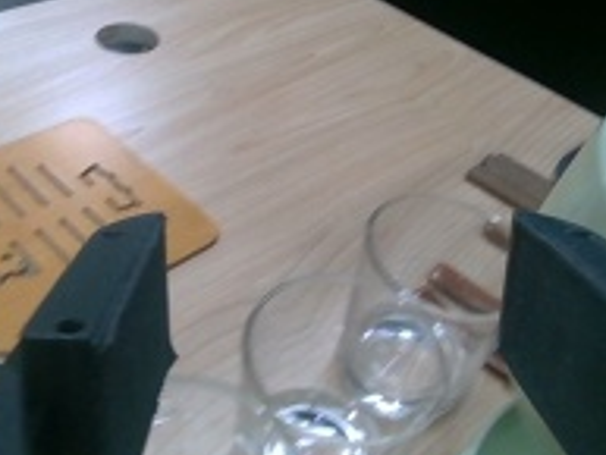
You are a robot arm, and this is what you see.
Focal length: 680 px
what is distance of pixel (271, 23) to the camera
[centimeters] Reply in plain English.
Roughly 58.6 cm from the viewpoint.

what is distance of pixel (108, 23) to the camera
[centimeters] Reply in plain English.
Roughly 54.0 cm from the viewpoint.

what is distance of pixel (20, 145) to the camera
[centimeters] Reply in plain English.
Roughly 41.1 cm from the viewpoint.

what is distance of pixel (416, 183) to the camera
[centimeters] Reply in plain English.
Roughly 45.7 cm from the viewpoint.

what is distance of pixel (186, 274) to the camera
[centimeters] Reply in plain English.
Roughly 36.3 cm from the viewpoint.

